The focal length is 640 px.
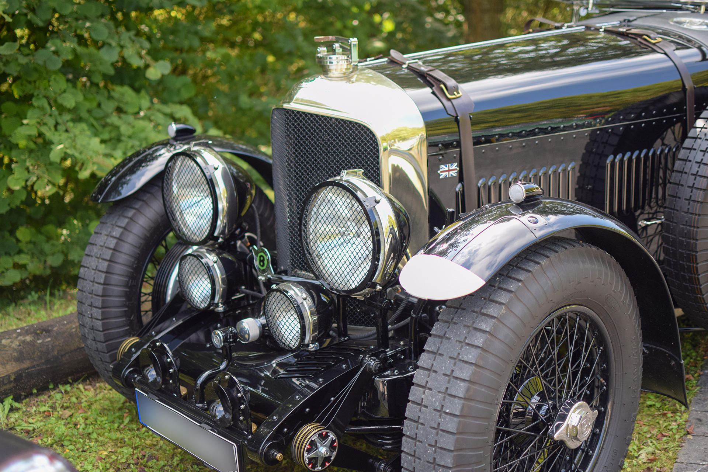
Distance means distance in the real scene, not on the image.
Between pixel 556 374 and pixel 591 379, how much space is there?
190mm

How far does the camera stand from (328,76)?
7.66 ft

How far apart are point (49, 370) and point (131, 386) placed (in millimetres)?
1037

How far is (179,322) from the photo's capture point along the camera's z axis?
242 cm

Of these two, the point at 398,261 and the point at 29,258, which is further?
the point at 29,258

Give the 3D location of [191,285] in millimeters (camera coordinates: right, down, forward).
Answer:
(-620, 190, 2439)

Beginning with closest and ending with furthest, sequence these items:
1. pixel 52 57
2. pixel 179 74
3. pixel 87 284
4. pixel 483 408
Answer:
1. pixel 483 408
2. pixel 87 284
3. pixel 52 57
4. pixel 179 74

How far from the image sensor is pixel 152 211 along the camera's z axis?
2.81 metres

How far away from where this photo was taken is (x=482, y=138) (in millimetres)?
2350

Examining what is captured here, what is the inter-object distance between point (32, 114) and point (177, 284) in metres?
1.67

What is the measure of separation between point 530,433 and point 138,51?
3.33 meters

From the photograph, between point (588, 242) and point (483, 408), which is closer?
point (483, 408)

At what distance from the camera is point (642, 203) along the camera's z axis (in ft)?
9.48

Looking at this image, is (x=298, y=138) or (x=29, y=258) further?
(x=29, y=258)

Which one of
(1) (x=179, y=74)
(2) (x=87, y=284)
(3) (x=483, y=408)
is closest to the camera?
(3) (x=483, y=408)

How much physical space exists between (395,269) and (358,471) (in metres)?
0.70

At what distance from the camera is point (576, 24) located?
3.28 m

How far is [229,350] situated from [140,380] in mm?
387

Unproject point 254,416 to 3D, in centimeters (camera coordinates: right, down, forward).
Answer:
(-31, 57, 202)

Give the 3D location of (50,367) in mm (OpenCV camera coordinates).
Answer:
(-1475, 640, 3096)

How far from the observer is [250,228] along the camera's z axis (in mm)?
3062

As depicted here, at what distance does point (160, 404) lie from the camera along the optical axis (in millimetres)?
2193

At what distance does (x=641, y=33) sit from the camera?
289 centimetres
